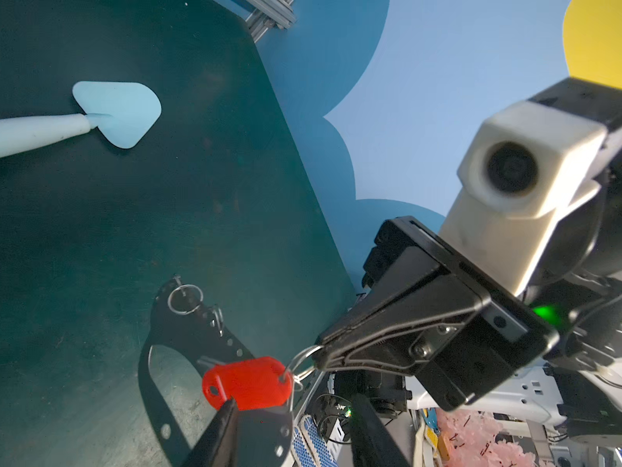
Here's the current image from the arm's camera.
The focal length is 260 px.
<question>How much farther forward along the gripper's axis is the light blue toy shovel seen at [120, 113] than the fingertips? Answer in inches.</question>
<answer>Roughly 11.2 in</answer>
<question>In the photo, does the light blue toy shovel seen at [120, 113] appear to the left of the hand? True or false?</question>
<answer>True</answer>
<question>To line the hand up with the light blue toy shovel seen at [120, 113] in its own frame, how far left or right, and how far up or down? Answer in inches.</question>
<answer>7.8 in left, 3.6 in up</answer>
